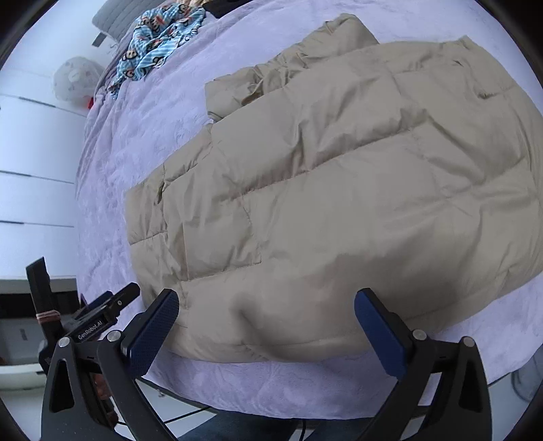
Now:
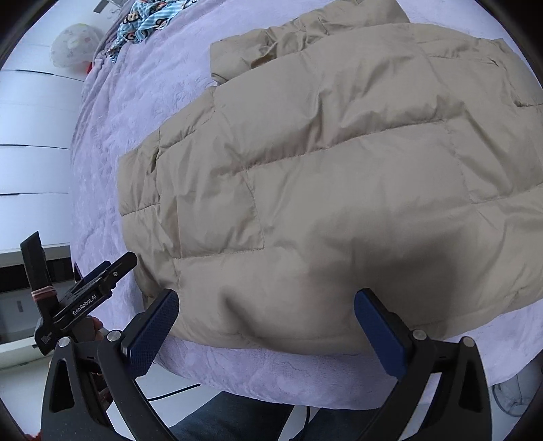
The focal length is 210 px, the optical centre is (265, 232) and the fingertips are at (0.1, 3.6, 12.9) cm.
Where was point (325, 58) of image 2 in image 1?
[303, 91]
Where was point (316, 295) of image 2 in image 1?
[312, 298]
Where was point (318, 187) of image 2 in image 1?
[303, 204]
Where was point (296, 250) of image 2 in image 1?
[289, 259]
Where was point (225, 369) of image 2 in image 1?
[232, 386]
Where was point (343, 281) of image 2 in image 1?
[333, 282]
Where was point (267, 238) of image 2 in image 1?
[263, 253]
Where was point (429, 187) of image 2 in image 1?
[402, 190]
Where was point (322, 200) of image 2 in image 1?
[308, 214]
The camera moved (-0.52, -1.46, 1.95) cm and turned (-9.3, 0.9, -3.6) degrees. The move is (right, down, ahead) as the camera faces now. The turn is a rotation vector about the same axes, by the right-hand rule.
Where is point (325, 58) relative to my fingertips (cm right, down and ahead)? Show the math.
Match in image 1: (303, 91)
Lens distortion: too large to triangulate
Depth ≈ 11.3 cm
Right of the camera ≈ 4.6 cm
Down from the camera ≈ -13.3 cm
From the fingertips = (right, down, depth) − fingertips = (4.6, -13.3, 11.3) − (0.1, 3.6, 12.9) = (4.5, -16.9, -1.6) cm
Between the fingers? no
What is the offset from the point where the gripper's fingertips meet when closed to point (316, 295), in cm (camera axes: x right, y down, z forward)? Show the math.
Match in image 1: (312, 298)
Lens distortion: small
Corrected for the turn = (312, 298) rotated by (9.3, -0.9, 3.6) degrees = (304, 265)
Parallax in y = 265 − 295 = -30 px
Pixels from centre = 265 − 232 = 33 px
Depth = (focal length × move down − pixels from centre × move ahead) ÷ parallax = (210 × (-1.46) − 33 × 1.95) ÷ (-30) = (-306.6 − 64.35) ÷ (-30) = -370.95 ÷ (-30) = 12.4 cm
Right of the camera ≈ 3.2 cm
Down from the camera ≈ 3.9 cm
From the fingertips = (right, down, depth) − fingertips = (3.2, 3.9, 12.4) − (0.1, 3.6, 12.9) = (3.1, 0.3, -0.5) cm
Between the fingers? maybe
